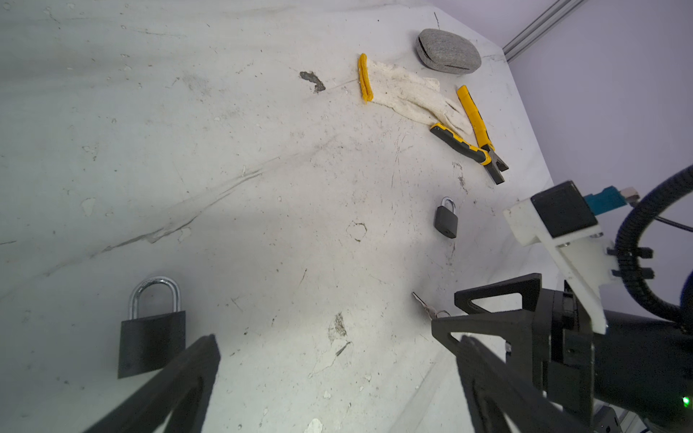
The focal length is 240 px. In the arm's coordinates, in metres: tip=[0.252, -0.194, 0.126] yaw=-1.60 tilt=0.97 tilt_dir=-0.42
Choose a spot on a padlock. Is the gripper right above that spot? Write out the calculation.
Padlock: at (152, 337)
Where the gripper would land: (267, 340)
Error right in the picture ≈ -0.070 m
Error up in the picture ≈ 0.004 m
Picture right, in the arm's axes = (cos(yaw), sin(yaw)) = (cos(-1.60), sin(-1.60)) = (-0.029, -1.000)
Picture up, in the arm's axes = (-sin(yaw), cos(yaw)) = (1.000, -0.029)
Move = error right * picture right + error up * picture up = -0.070 * (-0.029, -1.000) + 0.004 * (1.000, -0.029) = (0.006, 0.070) m
New position = tip + move = (0.252, -0.194) + (0.006, 0.070) = (0.258, -0.124) m
Length of the move = sqrt(0.006^2 + 0.070^2) = 0.070 m
Lined up (within 0.02 m)? 0.070 >= 0.02, so no
